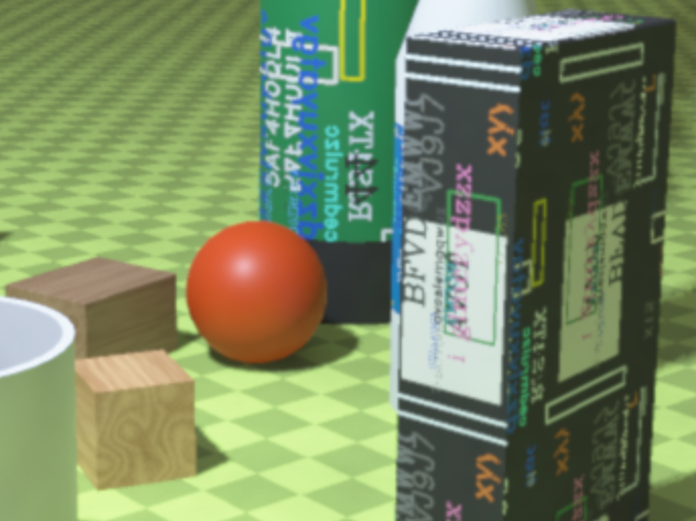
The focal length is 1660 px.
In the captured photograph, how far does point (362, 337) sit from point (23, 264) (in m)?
0.21

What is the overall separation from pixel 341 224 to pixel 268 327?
8.8 centimetres

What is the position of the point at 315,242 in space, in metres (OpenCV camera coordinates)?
(-0.015, -0.008, 0.761)

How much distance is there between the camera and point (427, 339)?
1.549ft

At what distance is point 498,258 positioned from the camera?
0.45 m

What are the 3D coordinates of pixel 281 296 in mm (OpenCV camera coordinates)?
(-28, 15, 684)

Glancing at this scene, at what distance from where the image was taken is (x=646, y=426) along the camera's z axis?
1.736 ft

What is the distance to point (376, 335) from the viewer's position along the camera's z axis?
0.76 metres

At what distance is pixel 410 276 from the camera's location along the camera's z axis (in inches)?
18.55

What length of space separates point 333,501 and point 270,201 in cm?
23.0

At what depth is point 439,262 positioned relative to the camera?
464 millimetres

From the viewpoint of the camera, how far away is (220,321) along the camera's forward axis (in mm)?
687

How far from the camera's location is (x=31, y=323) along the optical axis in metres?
0.49
